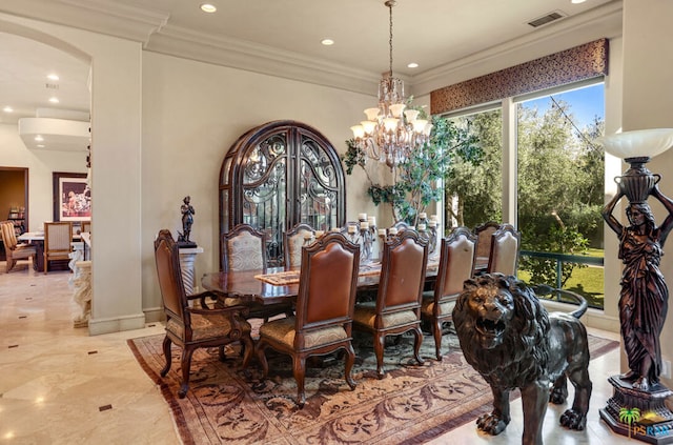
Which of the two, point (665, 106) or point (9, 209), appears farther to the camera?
point (9, 209)

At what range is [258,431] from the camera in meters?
2.26

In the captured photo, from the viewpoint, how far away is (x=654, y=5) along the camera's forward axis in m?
2.38

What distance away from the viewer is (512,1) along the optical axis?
13.0 ft

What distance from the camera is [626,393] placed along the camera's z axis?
2.23 m

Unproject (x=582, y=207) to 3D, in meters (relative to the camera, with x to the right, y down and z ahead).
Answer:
(2.87, -0.17, 4.65)

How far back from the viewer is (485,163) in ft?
18.4

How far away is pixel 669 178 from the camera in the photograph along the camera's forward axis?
234 cm

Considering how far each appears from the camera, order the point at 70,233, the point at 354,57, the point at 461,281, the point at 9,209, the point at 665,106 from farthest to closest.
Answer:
the point at 9,209, the point at 70,233, the point at 354,57, the point at 461,281, the point at 665,106

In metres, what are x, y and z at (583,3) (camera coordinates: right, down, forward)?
(2.49, -2.21, 4.02)

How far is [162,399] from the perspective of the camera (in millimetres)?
2662

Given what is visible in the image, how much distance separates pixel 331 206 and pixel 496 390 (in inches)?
149

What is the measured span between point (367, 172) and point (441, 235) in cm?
155

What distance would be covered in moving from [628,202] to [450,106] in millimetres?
3768

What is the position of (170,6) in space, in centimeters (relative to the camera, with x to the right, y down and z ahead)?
(-168, -219, 403)

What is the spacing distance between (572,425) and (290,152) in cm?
411

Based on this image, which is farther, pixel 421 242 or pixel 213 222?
pixel 213 222

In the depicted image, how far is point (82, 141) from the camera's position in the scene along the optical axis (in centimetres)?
869

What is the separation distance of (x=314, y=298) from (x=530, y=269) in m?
3.75

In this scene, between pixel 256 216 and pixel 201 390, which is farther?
pixel 256 216

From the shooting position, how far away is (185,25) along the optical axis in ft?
14.6

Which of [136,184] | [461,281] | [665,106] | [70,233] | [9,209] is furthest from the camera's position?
[9,209]

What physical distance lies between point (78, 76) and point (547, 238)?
7.04 metres
